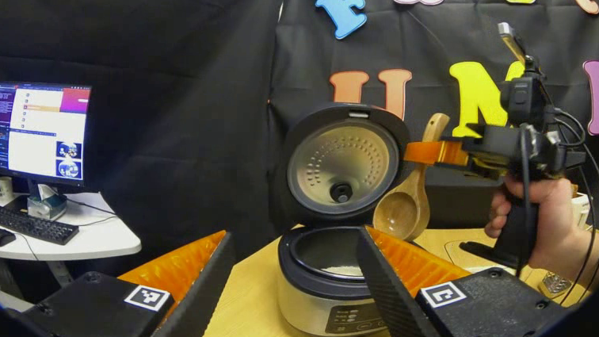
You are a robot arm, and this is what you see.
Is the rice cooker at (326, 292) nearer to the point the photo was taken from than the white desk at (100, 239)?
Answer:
Yep
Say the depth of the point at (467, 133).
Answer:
Approx. 0.648 metres
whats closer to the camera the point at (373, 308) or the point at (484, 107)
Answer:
The point at (373, 308)
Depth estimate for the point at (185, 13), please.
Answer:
Approx. 0.688 metres
